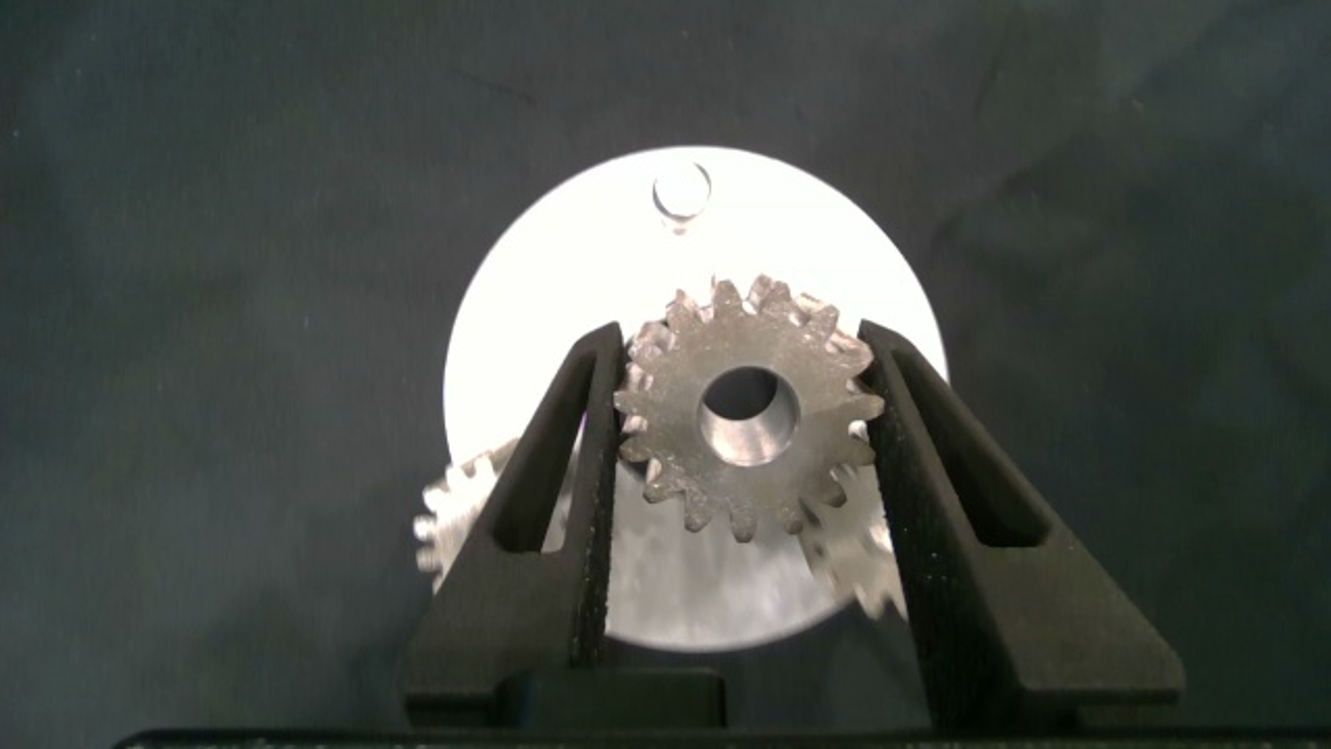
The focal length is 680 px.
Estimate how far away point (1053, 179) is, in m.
0.18
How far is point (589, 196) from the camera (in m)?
0.18
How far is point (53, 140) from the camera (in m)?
0.19
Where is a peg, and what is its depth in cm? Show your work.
Position in the image: (681, 196)
Endpoints: (662, 213), (703, 172)
Size in the image = √((703 - 662)² + (213 - 172)²) = 58 px
Real size ≈ 1.3 cm
Distance = focal length × real size / size in the image = 680 × 1.3 / 58 = 15.2 cm
